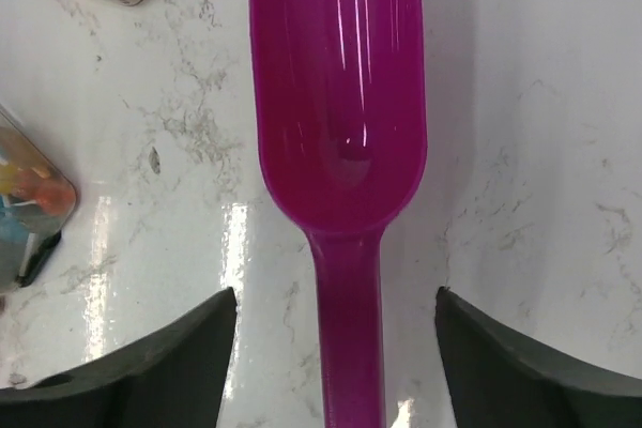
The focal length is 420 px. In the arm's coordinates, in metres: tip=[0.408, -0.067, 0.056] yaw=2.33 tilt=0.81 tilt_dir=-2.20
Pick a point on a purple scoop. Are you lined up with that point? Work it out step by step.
Purple scoop: at (340, 113)
Going straight down, the gripper lands at: (335, 301)
Error right in the image ≈ 0.002 m
Error up in the image ≈ 0.066 m
Image right, in the arm's axes = (cos(yaw), sin(yaw)) = (cos(2.33), sin(2.33)) = (-0.688, 0.725)
Image up, in the arm's axes = (-sin(yaw), cos(yaw)) = (-0.725, -0.688)
Move = error right × image right + error up × image up = 0.002 × (-0.688, 0.725) + 0.066 × (-0.725, -0.688) = (-0.049, -0.044) m
Target = tip + move = (0.408, -0.067) + (-0.049, -0.044) = (0.359, -0.111) m
Distance to move = √((-0.049)² + (-0.044)²) = 0.066 m
Lined up (within 0.02 m)? 0.066 ≥ 0.02, so no
